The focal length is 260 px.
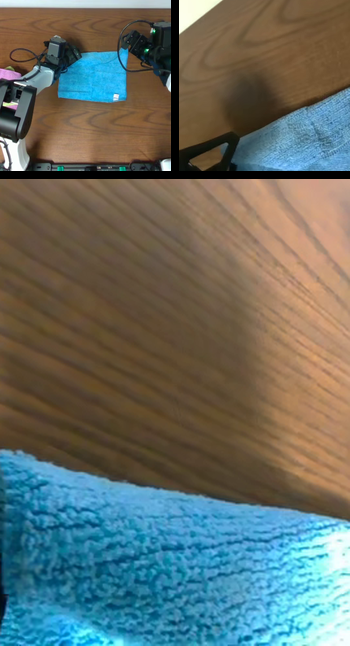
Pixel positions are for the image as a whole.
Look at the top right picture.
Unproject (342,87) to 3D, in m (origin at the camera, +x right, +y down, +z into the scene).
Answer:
(0.094, 0.002, 0.299)

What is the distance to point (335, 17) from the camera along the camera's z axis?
1.041 feet

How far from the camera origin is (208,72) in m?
0.50

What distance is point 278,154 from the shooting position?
0.32 m

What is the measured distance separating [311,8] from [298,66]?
8.3 cm

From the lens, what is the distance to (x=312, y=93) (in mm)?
329

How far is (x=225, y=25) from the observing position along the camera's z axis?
0.48 m

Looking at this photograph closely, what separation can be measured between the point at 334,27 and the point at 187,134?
1.151 feet

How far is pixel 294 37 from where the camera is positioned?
361mm

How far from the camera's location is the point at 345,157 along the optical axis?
284 millimetres

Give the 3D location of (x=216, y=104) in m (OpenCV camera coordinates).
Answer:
(-0.082, 0.033, 0.469)

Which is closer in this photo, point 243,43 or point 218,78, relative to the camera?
point 243,43

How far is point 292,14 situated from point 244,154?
21.1cm

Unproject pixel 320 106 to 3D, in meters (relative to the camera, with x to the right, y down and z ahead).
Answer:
(0.067, 0.025, 0.298)

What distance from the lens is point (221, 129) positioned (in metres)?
0.45

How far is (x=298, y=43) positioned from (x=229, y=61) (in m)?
0.15

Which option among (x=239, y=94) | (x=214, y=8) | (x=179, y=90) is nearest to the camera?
(x=239, y=94)

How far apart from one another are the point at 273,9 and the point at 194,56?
216 millimetres

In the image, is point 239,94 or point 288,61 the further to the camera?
point 239,94

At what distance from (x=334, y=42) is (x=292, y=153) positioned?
5.82 inches

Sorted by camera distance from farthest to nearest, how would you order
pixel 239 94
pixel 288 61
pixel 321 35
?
1. pixel 239 94
2. pixel 288 61
3. pixel 321 35

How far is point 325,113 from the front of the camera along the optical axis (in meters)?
0.29
